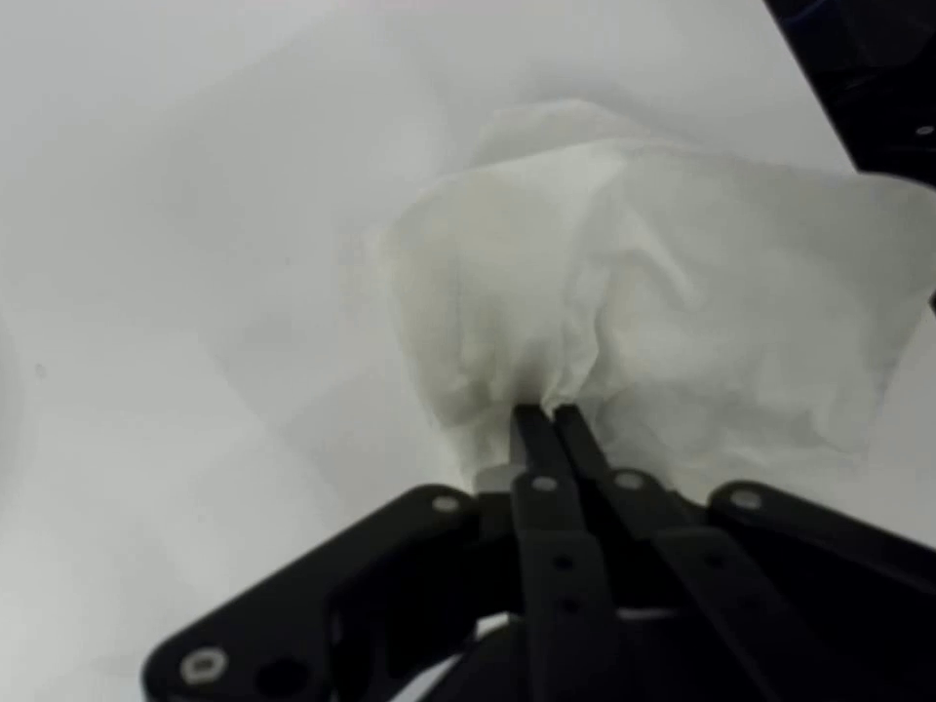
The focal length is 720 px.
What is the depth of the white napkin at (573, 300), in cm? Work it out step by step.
True span ~ 12.6 cm
Edge pixels: (381, 253), (888, 377)
Span in the image = sqrt((888 - 381)**2 + (377 - 253)**2) = 522 px
Depth = focal length * true span / span in the image = 720 * 12.6 / 522 = 17.4 cm
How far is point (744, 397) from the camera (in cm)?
17.2
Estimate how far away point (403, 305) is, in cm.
16.6
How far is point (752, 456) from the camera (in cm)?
17.5
